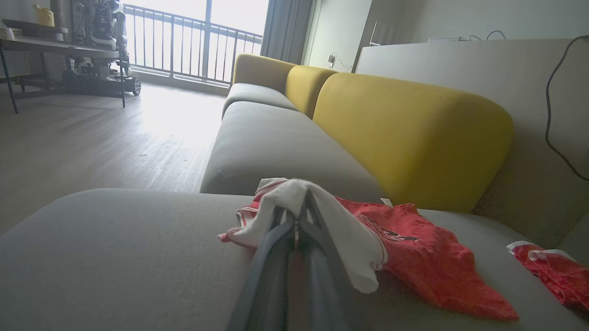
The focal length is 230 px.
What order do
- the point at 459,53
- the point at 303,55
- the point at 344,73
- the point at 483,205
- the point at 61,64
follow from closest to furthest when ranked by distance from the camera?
the point at 483,205
the point at 459,53
the point at 344,73
the point at 61,64
the point at 303,55

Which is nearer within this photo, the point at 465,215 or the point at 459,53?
the point at 465,215

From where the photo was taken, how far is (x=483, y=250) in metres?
0.437

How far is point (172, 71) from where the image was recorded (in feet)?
10.225

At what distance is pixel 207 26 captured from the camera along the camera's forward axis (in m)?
2.968

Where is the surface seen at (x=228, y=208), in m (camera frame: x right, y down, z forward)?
(-0.117, 0.089, 0.406)

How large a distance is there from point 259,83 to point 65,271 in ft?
8.025

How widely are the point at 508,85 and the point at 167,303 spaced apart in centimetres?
103.9

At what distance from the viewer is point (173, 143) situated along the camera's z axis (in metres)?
1.463

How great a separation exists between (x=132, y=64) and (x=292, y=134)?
3.202 meters

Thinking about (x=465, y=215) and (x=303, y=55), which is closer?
(x=465, y=215)

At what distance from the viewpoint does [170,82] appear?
121.59 inches

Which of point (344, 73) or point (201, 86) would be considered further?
point (201, 86)

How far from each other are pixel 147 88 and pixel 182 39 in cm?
87.5

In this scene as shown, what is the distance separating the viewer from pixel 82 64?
204.1 centimetres

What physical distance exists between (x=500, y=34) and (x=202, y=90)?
3.161 meters

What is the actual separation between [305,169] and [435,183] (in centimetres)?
39.8

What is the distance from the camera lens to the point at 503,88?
0.717 metres

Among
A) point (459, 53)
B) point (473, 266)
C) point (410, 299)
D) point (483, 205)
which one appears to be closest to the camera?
point (410, 299)

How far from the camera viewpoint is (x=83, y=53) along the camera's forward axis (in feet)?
5.113

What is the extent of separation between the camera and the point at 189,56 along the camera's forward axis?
309.3 centimetres

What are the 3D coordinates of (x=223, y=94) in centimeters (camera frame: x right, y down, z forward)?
(-98.7, -91.9, 319.6)

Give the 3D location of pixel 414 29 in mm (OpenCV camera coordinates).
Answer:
(827, -884, 1488)
